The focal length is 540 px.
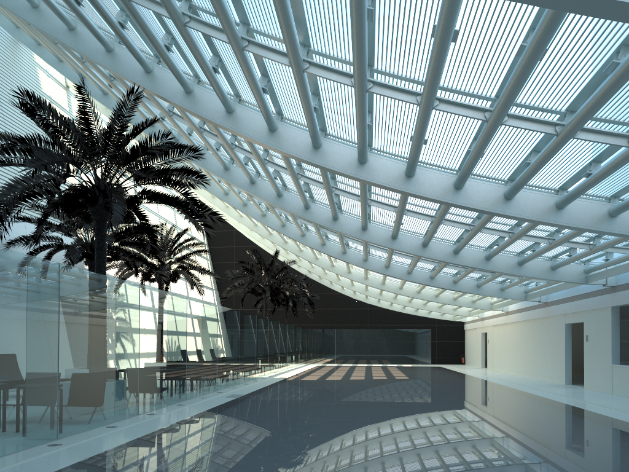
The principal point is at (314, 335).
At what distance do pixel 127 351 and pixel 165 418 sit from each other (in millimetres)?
1510

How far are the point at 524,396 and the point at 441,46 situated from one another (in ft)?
39.1

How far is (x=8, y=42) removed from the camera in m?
20.0

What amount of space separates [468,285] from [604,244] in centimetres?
981

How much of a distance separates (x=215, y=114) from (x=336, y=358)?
30.2 m

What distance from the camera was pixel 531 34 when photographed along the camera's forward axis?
5730mm

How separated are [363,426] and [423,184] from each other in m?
4.76

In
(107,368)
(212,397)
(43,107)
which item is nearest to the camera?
(107,368)

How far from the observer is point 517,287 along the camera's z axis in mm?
21898

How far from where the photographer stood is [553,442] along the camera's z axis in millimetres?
8185

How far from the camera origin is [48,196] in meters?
11.3

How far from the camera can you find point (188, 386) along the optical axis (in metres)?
13.8

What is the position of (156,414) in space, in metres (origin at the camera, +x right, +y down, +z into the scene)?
(-3.22, 1.61, 10.95)

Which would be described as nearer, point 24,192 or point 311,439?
point 311,439

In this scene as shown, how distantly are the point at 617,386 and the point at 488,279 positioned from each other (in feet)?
20.1

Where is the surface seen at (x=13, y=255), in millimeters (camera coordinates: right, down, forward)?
(-3930, -1042, 6999)

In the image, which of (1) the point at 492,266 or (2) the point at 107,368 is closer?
(2) the point at 107,368

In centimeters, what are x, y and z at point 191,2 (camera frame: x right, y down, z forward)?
(-178, -484, 777)

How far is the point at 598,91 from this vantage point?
600cm

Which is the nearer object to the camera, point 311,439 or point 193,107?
point 311,439

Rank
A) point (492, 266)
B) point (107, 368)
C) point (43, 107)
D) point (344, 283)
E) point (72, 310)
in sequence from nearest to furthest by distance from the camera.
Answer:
point (72, 310) → point (107, 368) → point (43, 107) → point (492, 266) → point (344, 283)

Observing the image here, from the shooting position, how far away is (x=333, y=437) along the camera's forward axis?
8.60 m

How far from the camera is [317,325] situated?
1636 inches
